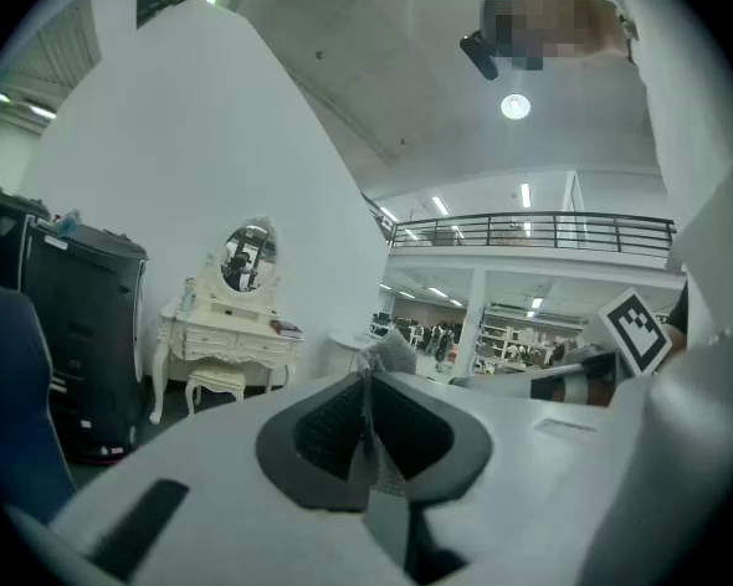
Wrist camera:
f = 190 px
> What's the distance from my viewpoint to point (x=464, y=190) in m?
Around 4.22 metres
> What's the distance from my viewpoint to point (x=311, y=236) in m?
Around 1.77 metres
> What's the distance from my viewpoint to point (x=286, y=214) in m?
Around 1.54 metres
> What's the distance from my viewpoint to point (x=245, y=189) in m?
Around 1.23 metres
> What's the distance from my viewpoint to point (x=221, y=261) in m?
Around 1.23 metres
